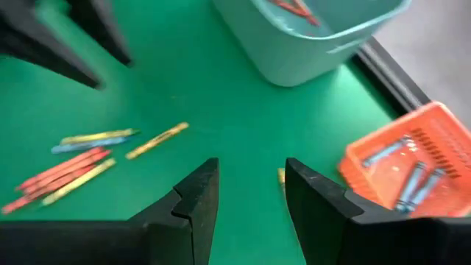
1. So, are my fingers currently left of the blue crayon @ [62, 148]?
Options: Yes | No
No
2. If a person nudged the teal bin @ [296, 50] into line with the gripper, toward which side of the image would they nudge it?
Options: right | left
left
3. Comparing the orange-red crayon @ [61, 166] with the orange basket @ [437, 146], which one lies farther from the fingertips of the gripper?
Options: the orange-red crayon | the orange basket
the orange basket
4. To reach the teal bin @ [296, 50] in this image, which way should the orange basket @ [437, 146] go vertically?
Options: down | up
up
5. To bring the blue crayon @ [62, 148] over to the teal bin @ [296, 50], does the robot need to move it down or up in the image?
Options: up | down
up
